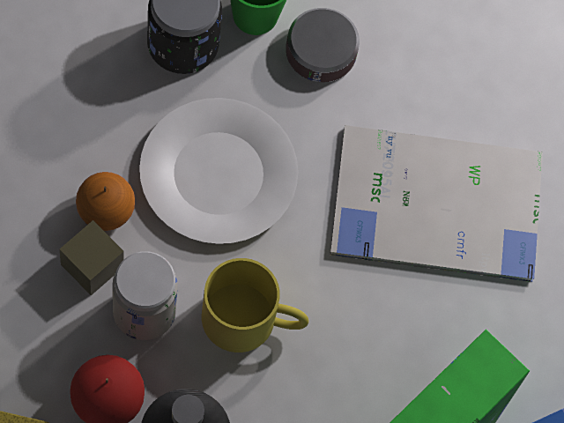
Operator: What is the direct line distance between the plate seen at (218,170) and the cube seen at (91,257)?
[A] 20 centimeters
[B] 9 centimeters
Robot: [A] 20 centimeters
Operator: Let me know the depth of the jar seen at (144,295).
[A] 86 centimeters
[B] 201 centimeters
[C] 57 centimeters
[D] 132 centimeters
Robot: [B] 201 centimeters
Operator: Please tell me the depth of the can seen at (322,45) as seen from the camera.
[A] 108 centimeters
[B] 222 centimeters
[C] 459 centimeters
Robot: [B] 222 centimeters
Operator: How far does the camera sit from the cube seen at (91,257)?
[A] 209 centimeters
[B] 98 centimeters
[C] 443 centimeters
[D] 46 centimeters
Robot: [A] 209 centimeters
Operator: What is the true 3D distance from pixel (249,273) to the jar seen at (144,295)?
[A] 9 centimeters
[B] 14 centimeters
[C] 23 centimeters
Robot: [B] 14 centimeters
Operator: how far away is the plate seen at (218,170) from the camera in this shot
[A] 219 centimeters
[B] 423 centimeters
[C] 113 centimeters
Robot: [A] 219 centimeters
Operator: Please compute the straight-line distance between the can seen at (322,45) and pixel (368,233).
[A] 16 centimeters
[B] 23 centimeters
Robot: [B] 23 centimeters
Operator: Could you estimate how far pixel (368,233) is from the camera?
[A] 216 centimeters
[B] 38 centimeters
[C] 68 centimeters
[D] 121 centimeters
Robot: [A] 216 centimeters
